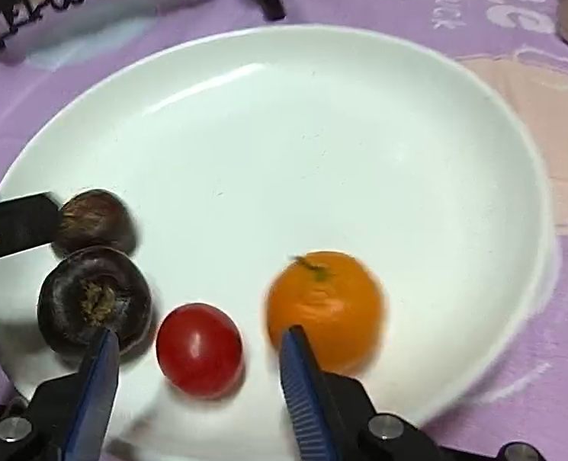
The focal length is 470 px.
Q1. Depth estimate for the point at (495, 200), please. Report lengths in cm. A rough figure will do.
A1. About 19 cm

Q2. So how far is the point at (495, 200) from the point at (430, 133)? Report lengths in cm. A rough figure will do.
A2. About 6 cm

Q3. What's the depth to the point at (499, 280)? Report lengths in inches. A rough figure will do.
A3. About 6 in

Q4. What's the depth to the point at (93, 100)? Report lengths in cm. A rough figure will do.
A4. About 26 cm

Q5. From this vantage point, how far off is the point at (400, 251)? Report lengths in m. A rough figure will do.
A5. About 0.19 m

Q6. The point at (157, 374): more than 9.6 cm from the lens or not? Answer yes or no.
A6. Yes

